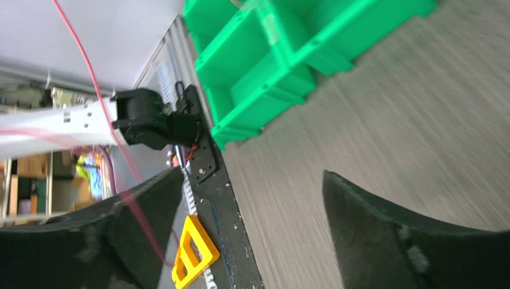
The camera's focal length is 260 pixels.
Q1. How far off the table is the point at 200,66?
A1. 2.8 inches.

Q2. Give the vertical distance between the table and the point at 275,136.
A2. 0.0 inches.

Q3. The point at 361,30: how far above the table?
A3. 1.1 inches.

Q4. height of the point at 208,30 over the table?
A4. 0.8 inches.

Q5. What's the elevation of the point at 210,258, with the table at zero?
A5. 0.6 inches.

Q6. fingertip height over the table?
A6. 7.1 inches.

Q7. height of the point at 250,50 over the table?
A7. 1.0 inches.

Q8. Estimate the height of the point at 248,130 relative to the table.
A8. 0.7 inches.

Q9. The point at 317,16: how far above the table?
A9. 0.0 inches.

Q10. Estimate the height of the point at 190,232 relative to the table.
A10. 0.7 inches.

